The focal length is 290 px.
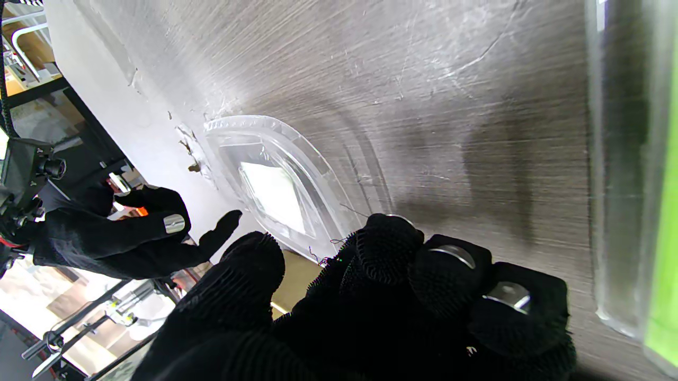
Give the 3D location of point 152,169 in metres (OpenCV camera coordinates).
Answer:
(-0.343, -0.063, 0.555)

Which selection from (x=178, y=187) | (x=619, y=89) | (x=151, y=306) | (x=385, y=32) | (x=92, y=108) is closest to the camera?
(x=619, y=89)

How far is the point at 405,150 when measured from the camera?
0.124 metres

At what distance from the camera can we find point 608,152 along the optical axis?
0.077 meters

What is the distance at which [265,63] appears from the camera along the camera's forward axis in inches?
6.00

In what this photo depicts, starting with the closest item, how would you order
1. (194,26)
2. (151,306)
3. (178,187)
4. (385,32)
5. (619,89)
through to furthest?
(619,89)
(385,32)
(194,26)
(178,187)
(151,306)

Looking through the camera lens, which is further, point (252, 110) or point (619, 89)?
point (252, 110)

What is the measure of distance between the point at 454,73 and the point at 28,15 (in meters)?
2.957

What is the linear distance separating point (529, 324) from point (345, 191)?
4.55 inches

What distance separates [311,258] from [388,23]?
0.707 feet

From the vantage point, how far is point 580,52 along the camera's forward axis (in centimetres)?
6.9

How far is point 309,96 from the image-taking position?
0.145 meters

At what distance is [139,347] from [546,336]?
111.4 cm

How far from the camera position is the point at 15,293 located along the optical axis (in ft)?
7.602

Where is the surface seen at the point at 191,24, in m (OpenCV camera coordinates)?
(-0.086, -0.110, 0.178)

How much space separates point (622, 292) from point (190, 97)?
0.290 meters

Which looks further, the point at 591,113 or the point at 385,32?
the point at 385,32

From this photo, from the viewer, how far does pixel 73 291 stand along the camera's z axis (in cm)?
251.6

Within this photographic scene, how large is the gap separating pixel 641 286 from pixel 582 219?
0.093 ft

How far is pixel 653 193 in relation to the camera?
0.245 feet

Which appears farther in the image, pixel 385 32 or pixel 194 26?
pixel 194 26

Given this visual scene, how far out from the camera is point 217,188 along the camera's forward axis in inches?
13.84

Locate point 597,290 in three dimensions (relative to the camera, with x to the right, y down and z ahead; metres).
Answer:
(0.095, 0.032, 0.102)
